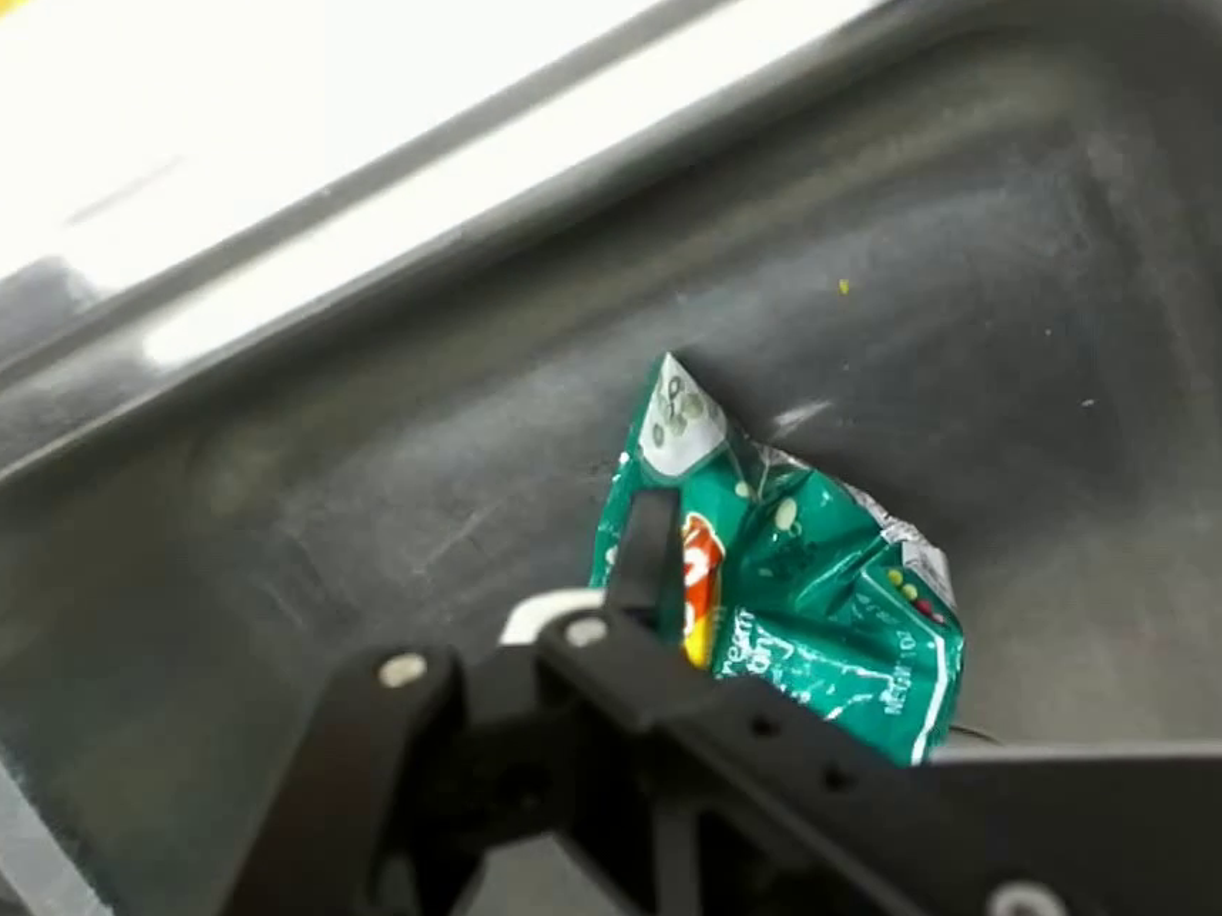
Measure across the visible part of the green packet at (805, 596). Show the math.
Real size ~ 13.7 cm
Endpoints: (618, 463), (953, 701)
Size in the image = sqrt((953 - 618)**2 + (701 - 463)**2) = 411 px
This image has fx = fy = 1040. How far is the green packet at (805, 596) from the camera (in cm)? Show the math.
Depth = focal length * real size / size in the image = 1040 * 13.7 / 411 = 34.7 cm
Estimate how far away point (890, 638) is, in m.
0.331
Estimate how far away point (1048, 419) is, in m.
0.356
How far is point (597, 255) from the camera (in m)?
0.349
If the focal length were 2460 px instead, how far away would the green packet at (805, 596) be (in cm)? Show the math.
Depth = focal length * real size / size in the image = 2460 * 13.7 / 411 = 82.0 cm
